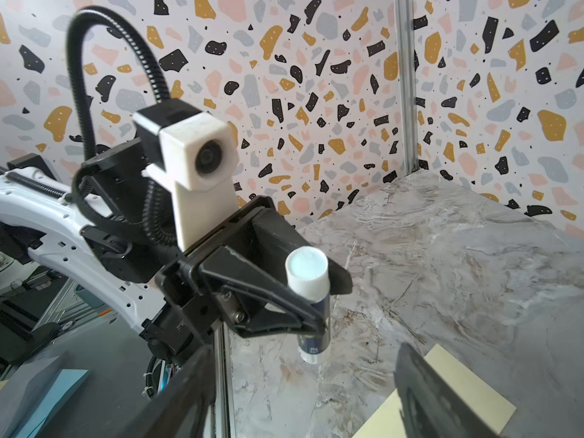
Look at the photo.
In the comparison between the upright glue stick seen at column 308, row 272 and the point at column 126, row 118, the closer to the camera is the upright glue stick seen at column 308, row 272.
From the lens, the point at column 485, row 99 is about 53.5 centimetres away.
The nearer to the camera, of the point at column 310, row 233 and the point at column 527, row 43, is the point at column 527, row 43.
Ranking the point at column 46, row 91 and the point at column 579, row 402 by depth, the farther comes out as the point at column 46, row 91.
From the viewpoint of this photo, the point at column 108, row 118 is 58.3 centimetres away.
